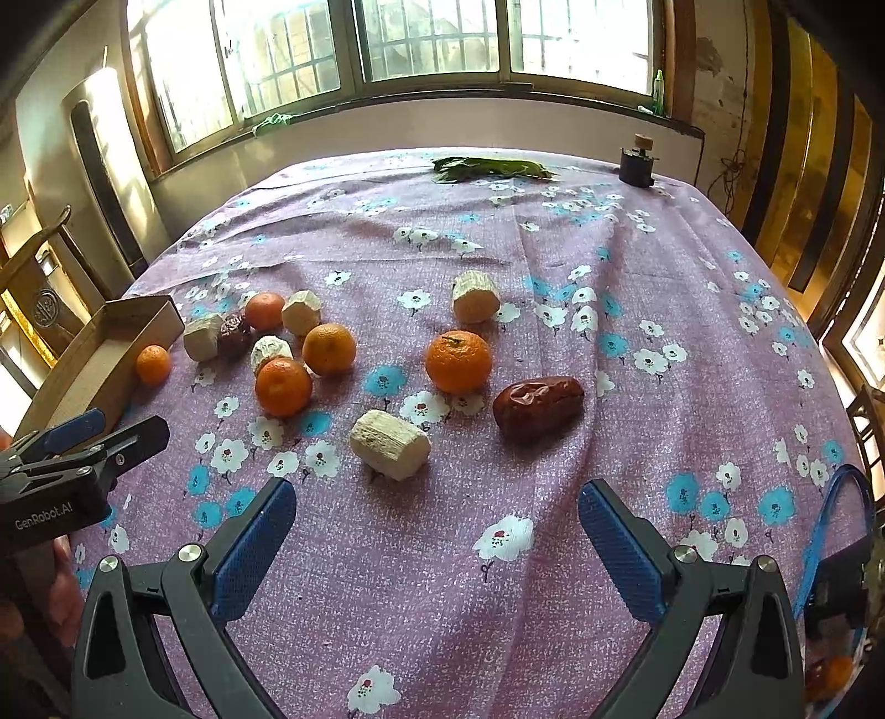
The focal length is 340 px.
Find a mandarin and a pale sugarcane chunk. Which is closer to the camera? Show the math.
Mandarin: at (456, 358), depth ~ 17.7 cm
Pale sugarcane chunk: at (391, 445), depth ~ 14.8 cm
Depths: 14.8 < 17.7
Answer: pale sugarcane chunk
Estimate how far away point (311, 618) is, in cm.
11.9
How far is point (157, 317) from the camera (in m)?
0.236
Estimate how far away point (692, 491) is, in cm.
13.7
